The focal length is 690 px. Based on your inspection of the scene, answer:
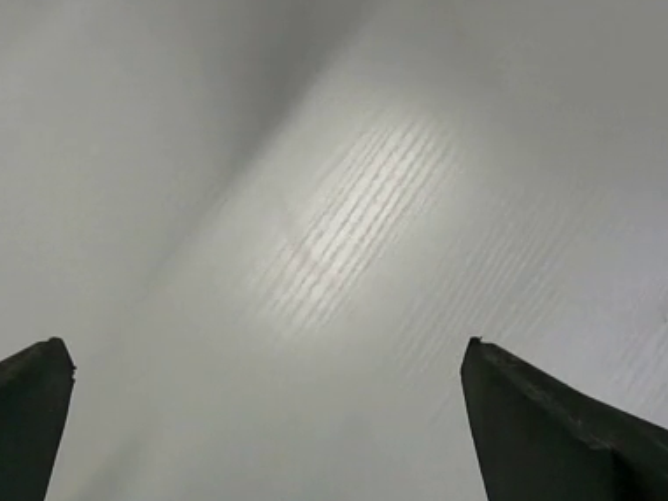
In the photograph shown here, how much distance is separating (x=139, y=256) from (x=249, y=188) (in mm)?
65

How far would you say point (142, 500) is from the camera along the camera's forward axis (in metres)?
0.314

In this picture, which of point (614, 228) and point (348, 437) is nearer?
point (348, 437)

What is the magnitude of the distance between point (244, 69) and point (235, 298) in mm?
120

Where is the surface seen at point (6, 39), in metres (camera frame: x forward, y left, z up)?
(0.349, 0.170, 0.110)

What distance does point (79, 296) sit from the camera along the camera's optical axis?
32.8 centimetres

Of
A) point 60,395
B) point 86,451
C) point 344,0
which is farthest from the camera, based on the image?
point 344,0

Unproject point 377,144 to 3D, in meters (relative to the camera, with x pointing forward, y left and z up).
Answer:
(0.356, -0.022, 0.054)

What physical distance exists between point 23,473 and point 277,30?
0.290 meters

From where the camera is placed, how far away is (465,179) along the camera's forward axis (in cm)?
35.7

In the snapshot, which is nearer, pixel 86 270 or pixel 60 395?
pixel 60 395

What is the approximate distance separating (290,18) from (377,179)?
0.322 feet

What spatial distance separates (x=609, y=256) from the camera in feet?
1.167

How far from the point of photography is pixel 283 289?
0.338 metres

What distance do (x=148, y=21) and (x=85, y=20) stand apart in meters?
0.033

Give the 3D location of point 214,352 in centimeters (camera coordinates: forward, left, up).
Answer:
(32.9, 5.8, -5.0)

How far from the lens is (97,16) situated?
35.5cm

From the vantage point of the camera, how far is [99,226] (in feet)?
1.100

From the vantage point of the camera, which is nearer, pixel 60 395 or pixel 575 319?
pixel 60 395

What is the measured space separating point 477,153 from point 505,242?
4.8 centimetres

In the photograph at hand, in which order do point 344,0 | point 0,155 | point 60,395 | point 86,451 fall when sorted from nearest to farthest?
point 60,395 < point 86,451 < point 0,155 < point 344,0

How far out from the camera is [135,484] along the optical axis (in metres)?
0.315

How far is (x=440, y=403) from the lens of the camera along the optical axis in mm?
334
